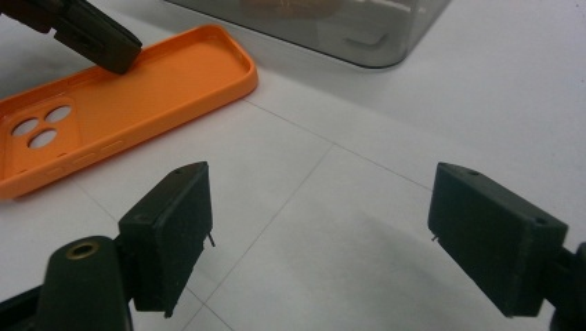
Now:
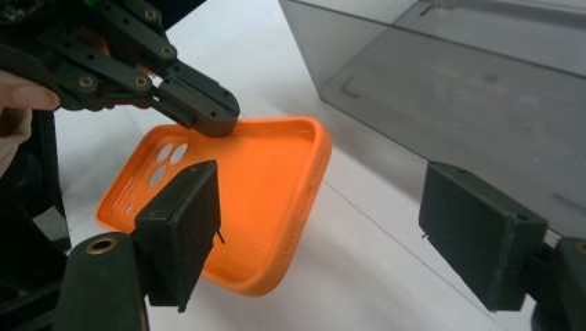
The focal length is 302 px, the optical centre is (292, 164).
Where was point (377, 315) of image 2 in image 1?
[197, 143]
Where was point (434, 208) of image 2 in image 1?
on the gripper
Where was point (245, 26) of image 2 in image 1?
out of view
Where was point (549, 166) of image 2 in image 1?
out of view
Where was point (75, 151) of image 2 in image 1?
out of view
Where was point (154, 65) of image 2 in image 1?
moved
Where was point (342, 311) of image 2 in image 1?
[162, 148]
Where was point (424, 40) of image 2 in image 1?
out of view
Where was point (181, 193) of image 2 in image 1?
on the gripper
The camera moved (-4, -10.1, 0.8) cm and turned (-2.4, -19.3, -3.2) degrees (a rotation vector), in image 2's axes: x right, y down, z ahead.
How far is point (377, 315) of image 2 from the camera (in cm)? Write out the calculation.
Same point in image 1: (197, 143)
Lens distortion: small
Without the rotation = (197, 143) rotated by (2.4, 19.3, 3.2) degrees = (303, 129)
Shift in y = 129 - 315 = -186 px
Pixels from centre = 129 - 164 = -35 px
Depth = (focal length * move down - pixels from centre * move ahead) / shift = (302 * (-10.1) - (-35) * 0.8) / (-186) = (-3050.2 - (-28)) / (-186) = -3022.2 / (-186) = 16.2 cm
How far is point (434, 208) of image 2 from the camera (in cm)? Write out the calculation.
Same point in image 1: it moves with the camera, so can't triangulate
Estimated depth: about 9.3 cm
